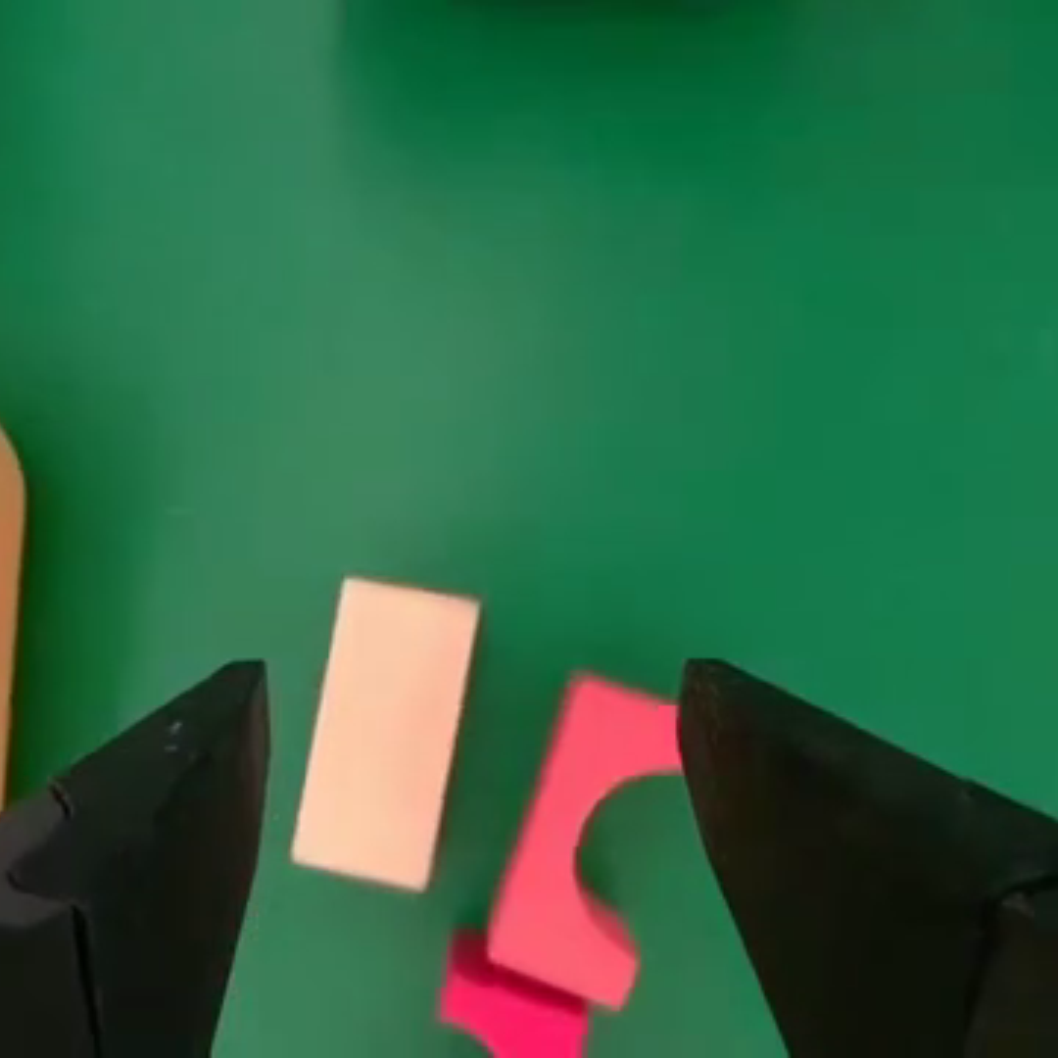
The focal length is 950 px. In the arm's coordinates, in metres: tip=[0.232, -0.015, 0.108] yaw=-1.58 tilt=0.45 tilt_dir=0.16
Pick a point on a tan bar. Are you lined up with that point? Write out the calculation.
Tan bar: at (386, 730)
Spot straight below the gripper: (493, 665)
Error right in the image: about -0.024 m
Error up in the image: about -0.014 m
Image right, in the arm's axes = (cos(yaw), sin(yaw)) = (cos(-1.58), sin(-1.58)) = (-0.009, -1.000)
Image up, in the arm's axes = (-sin(yaw), cos(yaw)) = (1.000, -0.009)
Move = error right * image right + error up * image up = -0.024 * (-0.009, -1.000) + (-0.014) * (1.000, -0.009) = (-0.014, 0.024) m
Goal = tip + move = (0.232, -0.015) + (-0.014, 0.024) = (0.218, 0.009) m
Length of the move = sqrt((-0.014)^2 + 0.024^2) = 0.028 m
Lined up (within 0.02 m)? 0.028 >= 0.02, so no
